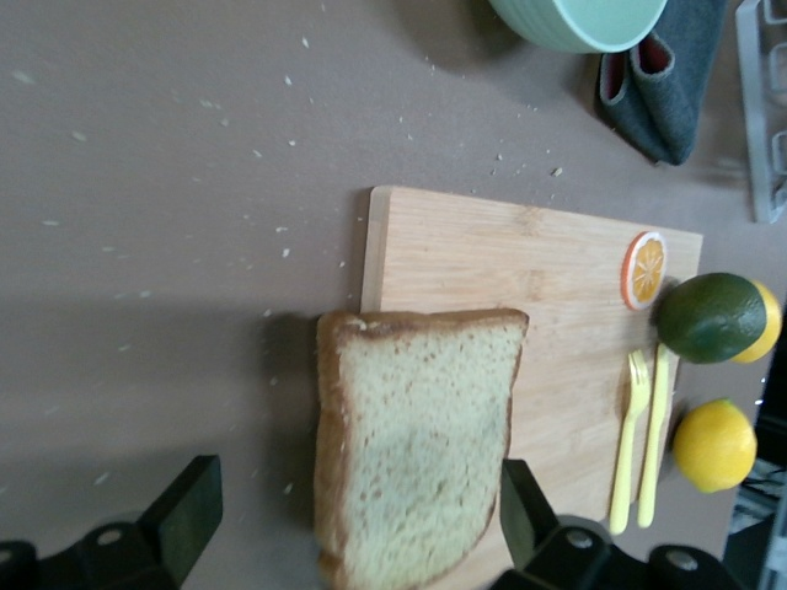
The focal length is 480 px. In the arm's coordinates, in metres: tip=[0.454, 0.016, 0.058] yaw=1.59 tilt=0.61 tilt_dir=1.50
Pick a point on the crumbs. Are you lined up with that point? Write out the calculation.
Crumbs: at (285, 253)
Going straight down, the gripper lands at: (288, 408)
Offset right in the image ≈ 0.001 m
Offset up in the image ≈ 0.071 m
Image right, in the arm's axes = (cos(yaw), sin(yaw)) = (cos(1.59), sin(1.59)) = (-0.019, 1.000)
Image up, in the arm's axes = (-sin(yaw), cos(yaw)) = (-1.000, -0.019)
Move = offset right * image right + offset up * image up = 0.001 * (-0.019, 1.000) + 0.071 * (-1.000, -0.019) = (-0.071, 0.000) m
New position = tip + move = (0.454, 0.016) + (-0.071, 0.000) = (0.383, 0.016) m
Length of the move = sqrt((-0.071)^2 + 0.000^2) = 0.071 m
Lined up (within 0.02 m)? 0.071 >= 0.02, so no
